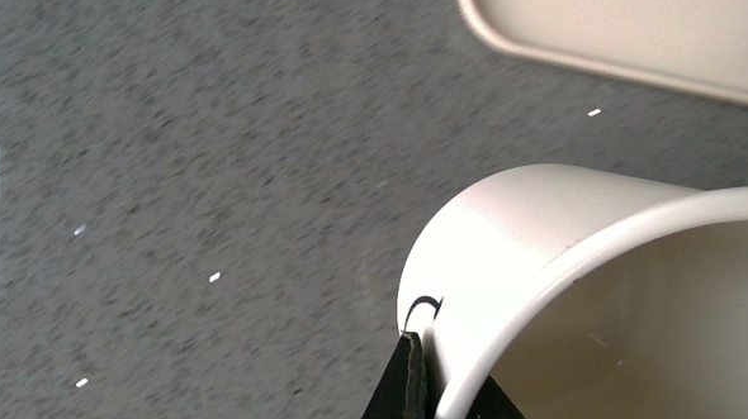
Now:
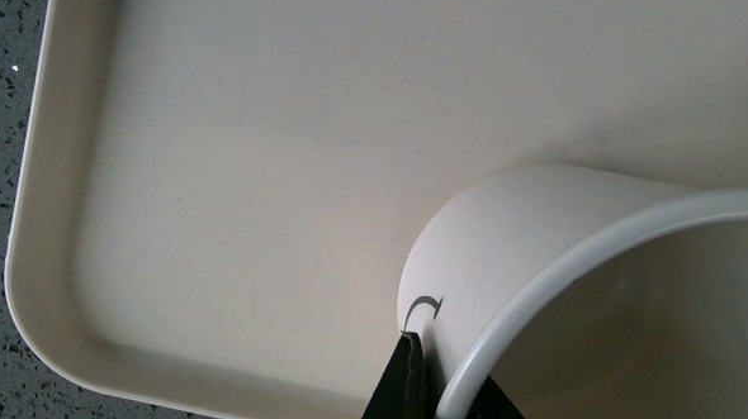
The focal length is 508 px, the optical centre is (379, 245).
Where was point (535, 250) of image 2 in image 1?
moved
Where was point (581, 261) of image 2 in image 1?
moved
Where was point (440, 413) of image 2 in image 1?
on the gripper
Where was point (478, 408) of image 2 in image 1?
on the gripper
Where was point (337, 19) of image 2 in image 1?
out of view
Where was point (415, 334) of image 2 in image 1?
on the gripper
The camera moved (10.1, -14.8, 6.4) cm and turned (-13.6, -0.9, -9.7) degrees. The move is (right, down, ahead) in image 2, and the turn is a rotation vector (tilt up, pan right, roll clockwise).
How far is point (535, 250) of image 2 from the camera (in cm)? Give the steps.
In image 1: it moved, so can't triangulate
Estimated depth ≈ 7.5 cm
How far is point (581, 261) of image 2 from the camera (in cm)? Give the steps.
In image 1: it moved, so can't triangulate
Estimated depth ≈ 6.5 cm
